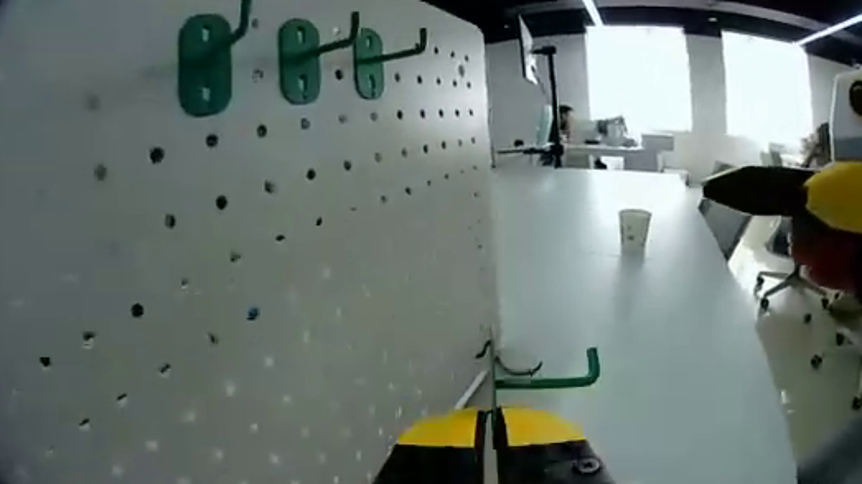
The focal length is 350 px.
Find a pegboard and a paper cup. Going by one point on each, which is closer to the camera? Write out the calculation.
Pegboard: at (211, 308), depth ≈ 11.1 cm
Paper cup: at (633, 218), depth ≈ 66.9 cm
Depths: 11.1 < 66.9
Closer: pegboard
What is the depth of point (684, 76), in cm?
431.1
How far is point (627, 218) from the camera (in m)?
0.677
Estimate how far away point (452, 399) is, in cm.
32.0
